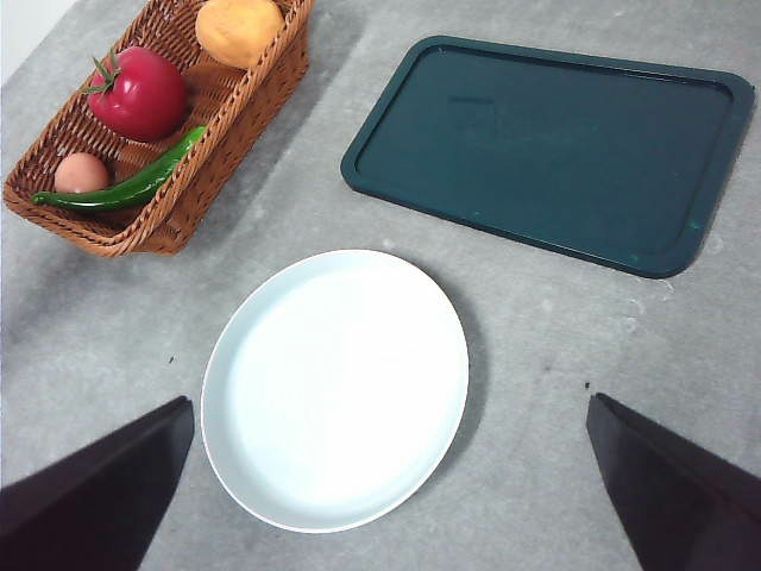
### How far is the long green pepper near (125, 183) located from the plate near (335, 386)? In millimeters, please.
260 millimeters

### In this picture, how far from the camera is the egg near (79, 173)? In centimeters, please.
47.4 centimeters

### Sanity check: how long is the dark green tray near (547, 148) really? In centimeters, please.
26.8 centimeters

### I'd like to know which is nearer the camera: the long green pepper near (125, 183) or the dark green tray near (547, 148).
The dark green tray

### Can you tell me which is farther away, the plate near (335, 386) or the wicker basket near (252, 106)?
The wicker basket

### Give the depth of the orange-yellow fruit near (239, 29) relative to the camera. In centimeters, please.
46.4 centimeters

